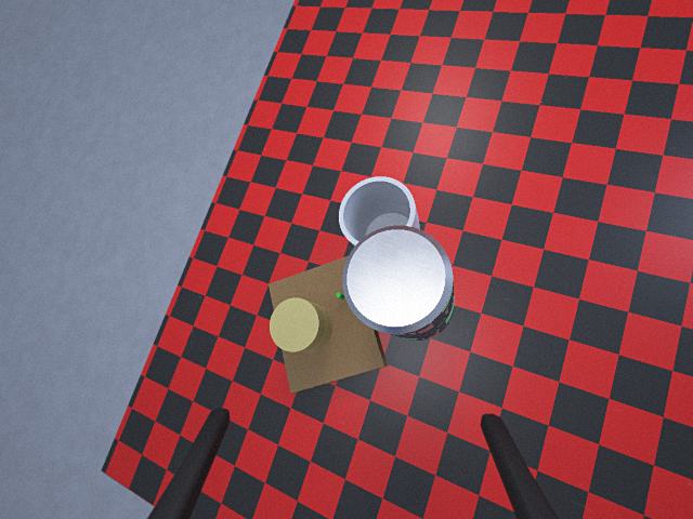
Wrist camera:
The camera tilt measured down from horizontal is 68°.
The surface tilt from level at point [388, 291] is 0°.
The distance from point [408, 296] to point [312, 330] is 0.111 meters.
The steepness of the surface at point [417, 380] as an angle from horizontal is 0°.
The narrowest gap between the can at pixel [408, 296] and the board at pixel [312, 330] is 0.007 meters.
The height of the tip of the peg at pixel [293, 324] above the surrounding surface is 0.036 meters.
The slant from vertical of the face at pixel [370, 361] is 90°.
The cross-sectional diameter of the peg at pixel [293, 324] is 0.044 meters.
